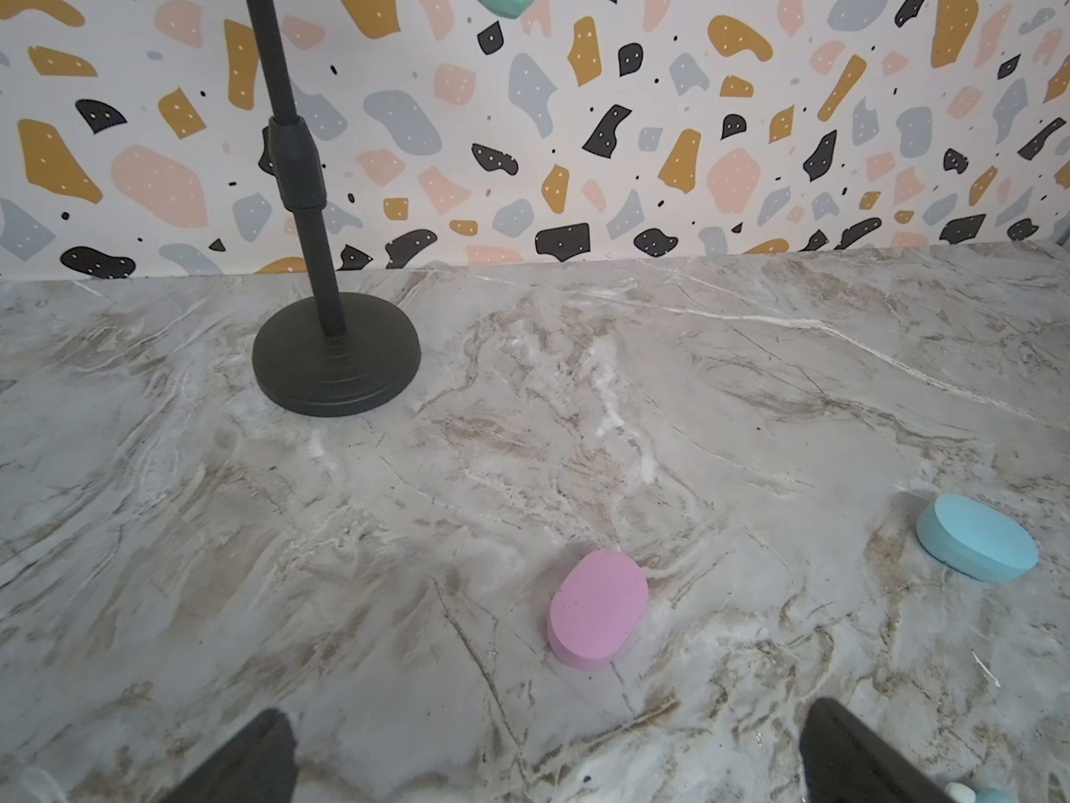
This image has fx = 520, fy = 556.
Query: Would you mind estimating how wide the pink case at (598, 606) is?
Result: Approximately 4.0 cm
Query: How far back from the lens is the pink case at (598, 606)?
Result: Approximately 25.8 cm
